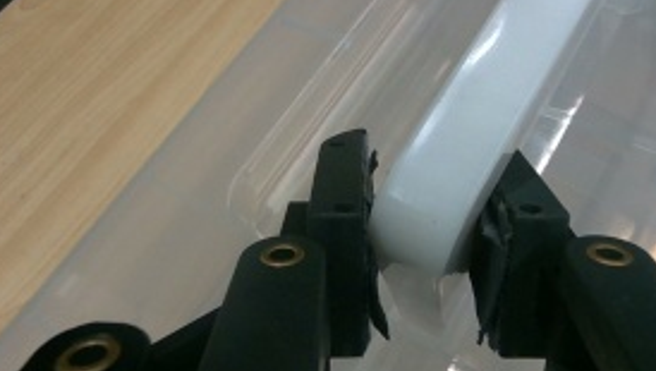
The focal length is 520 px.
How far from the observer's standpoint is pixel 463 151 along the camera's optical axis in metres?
0.09

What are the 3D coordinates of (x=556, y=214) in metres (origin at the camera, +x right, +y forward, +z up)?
(0.037, 0.081, -0.005)

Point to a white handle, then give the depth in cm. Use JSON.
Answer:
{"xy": [515, 75], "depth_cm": 9.9}

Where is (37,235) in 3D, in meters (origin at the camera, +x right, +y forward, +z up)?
(-0.183, 0.346, -0.032)

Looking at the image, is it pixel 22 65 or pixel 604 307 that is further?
pixel 22 65

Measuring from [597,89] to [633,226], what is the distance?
0.10 m

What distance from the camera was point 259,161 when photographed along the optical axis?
1.146 feet

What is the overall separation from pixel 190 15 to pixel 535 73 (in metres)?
0.35

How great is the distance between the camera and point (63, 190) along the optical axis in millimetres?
356

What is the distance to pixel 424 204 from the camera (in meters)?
0.09

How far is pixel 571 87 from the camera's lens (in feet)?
1.12

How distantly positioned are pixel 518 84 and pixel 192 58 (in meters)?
0.33

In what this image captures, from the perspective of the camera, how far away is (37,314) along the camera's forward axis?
32.7cm

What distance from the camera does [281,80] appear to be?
1.217ft

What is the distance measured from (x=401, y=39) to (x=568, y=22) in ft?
0.91

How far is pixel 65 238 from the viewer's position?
344mm

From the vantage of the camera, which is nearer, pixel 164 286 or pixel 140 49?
pixel 164 286

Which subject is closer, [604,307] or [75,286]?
[604,307]
